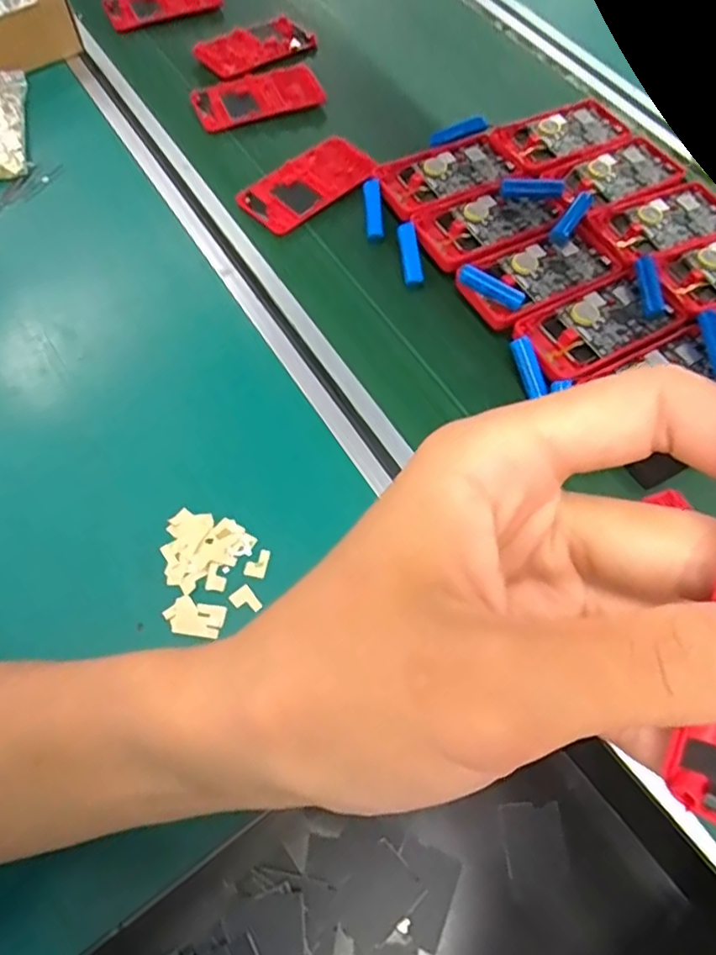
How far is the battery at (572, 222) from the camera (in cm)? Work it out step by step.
Edges: (588, 191), (554, 244)
True size ≈ 5.1 cm
Apparent size = √((588 - 554)² + (244 - 191)²) = 63 px
Focal length ≈ 650 px
Depth = focal length · true size / apparent size = 650 · 5.1 / 63 = 52.6 cm
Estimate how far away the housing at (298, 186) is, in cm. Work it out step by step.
Edges: (254, 219), (360, 149)
True size ≈ 11.2 cm
Apparent size = √((360 - 254)² + (219 - 149)²) = 127 px
Depth = focal length · true size / apparent size = 650 · 11.2 / 127 = 57.3 cm
